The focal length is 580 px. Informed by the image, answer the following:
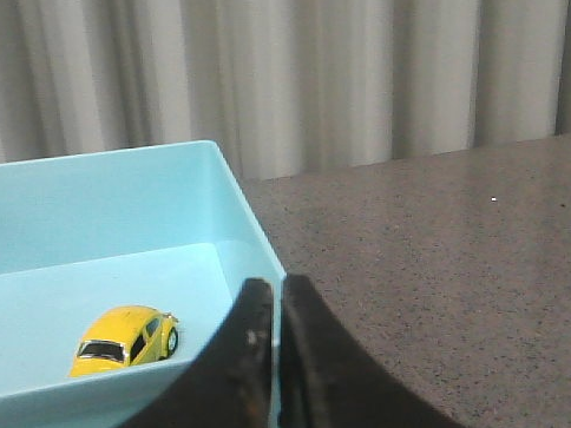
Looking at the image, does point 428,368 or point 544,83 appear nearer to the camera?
point 428,368

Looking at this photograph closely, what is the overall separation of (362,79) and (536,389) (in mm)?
446

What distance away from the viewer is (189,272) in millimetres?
502

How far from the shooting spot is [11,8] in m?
0.612

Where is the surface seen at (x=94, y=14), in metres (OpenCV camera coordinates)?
(-0.205, -0.215, 0.615)

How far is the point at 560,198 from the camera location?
2.137 ft

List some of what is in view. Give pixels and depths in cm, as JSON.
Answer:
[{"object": "light turquoise-blue box", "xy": [72, 197], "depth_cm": 50.2}]

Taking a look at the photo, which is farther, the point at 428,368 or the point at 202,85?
the point at 202,85

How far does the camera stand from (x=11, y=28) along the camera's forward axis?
2.021ft

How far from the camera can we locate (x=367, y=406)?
0.228ft

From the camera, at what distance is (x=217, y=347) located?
3.30 inches

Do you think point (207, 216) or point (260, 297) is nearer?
point (260, 297)

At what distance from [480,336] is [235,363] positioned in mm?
383

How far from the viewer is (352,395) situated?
72 mm

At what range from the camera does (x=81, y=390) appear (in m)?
0.230

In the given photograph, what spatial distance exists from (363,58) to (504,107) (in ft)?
0.720

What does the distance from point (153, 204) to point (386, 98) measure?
13.79 inches

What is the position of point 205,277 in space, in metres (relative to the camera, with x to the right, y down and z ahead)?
(-0.068, 0.054, 0.495)
